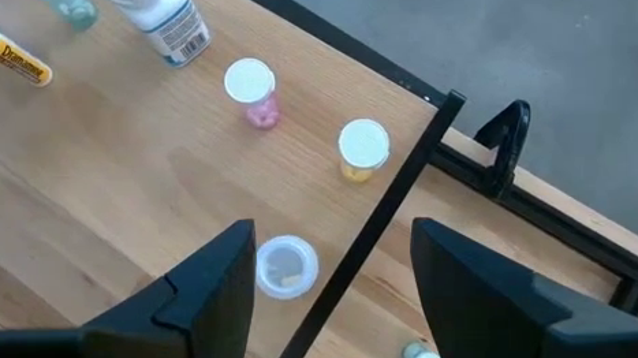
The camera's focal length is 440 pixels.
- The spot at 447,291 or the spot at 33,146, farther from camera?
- The spot at 33,146
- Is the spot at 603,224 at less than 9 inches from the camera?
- No
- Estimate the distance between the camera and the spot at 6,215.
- 17.5 inches
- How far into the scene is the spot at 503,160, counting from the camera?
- 16.2 inches
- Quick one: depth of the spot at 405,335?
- 16.5 inches
